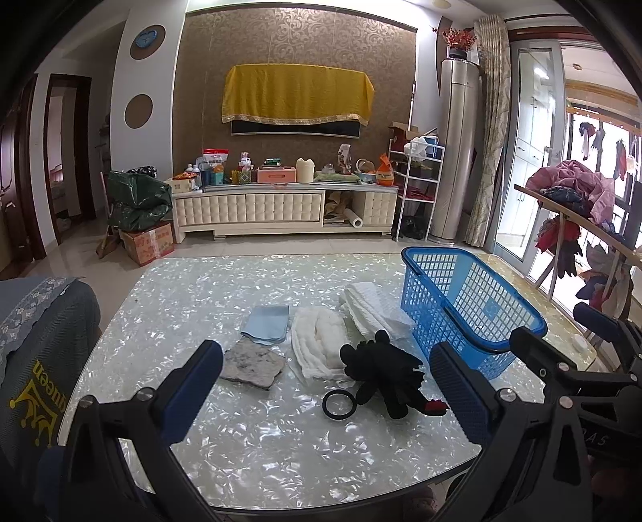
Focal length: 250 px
Q1. I'd like the distance from the camera to the light blue cloth at [266, 327]. Roughly is fine. Spell it out.
A1. Forty-one centimetres.

Q2. Wider than 5 centimetres? I mean the white fluffy cloth at [319, 334]. Yes or no?
A2. Yes.

